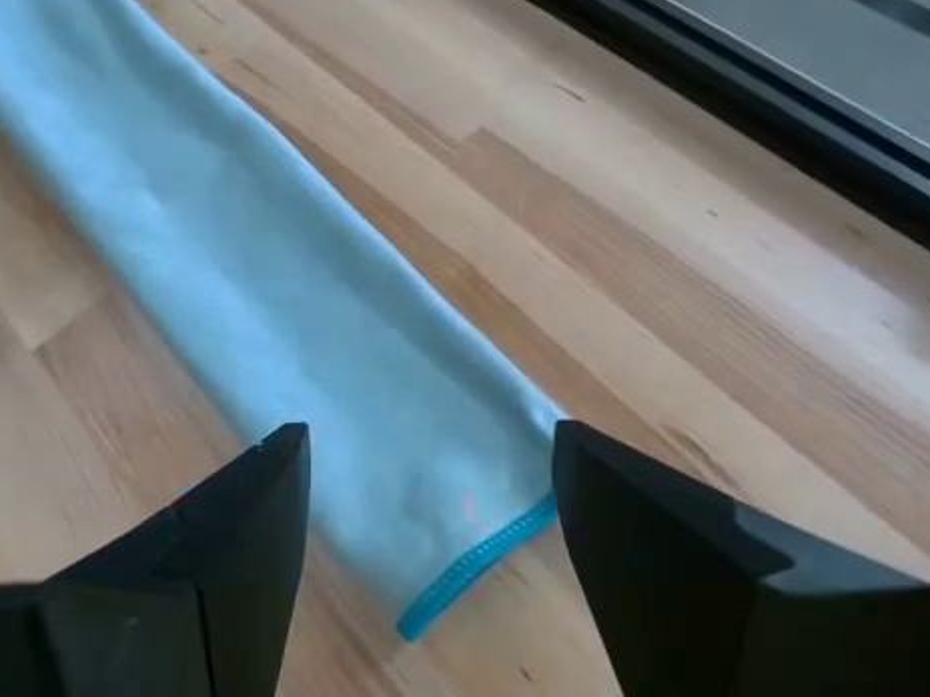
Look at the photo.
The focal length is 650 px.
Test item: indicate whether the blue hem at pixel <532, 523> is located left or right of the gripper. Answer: Hmm, right.
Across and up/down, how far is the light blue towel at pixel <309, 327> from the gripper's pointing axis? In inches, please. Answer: It's 1.5in left and 1.1in down.
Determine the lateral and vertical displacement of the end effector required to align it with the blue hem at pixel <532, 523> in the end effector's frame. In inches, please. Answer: The gripper should go 1.6in right and 3.0in down.
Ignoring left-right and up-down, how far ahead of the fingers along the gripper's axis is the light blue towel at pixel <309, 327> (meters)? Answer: Close to 0.146m.
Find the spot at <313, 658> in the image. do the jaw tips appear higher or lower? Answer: In the image, the jaw tips appear higher than the spot at <313, 658>.
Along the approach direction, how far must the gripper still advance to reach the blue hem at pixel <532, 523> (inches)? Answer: 3.3in more.
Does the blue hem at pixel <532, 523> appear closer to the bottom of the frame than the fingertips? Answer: Yes.
